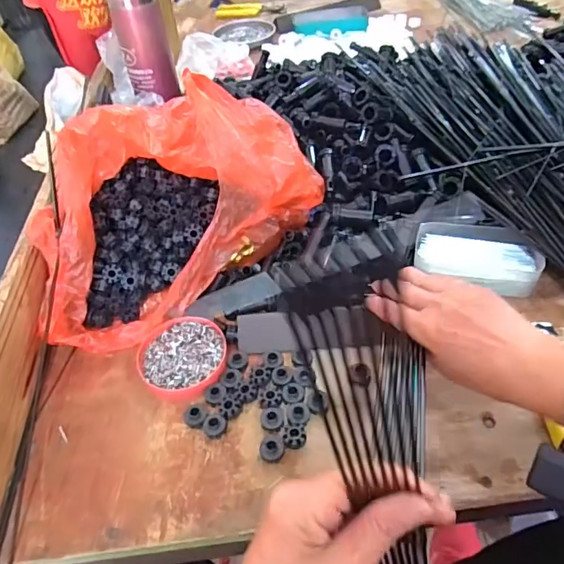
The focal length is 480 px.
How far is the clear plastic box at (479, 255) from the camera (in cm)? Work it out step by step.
Opposite edges: (416, 235), (541, 273)
Actual size ≈ 13.3 cm
Size in pixels = √((541 - 416)² + (273 - 235)²) = 131 px
Depth = focal length × actual size / size in pixels = 480 × 13.3 / 131 = 48.7 cm
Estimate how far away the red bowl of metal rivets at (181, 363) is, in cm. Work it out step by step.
Opposite edges: (136, 357), (227, 357)
Actual size ≈ 8.4 cm
Size in pixels = 227 - 136 = 91 px
Depth = focal length × actual size / size in pixels = 480 × 8.4 / 91 = 44.3 cm
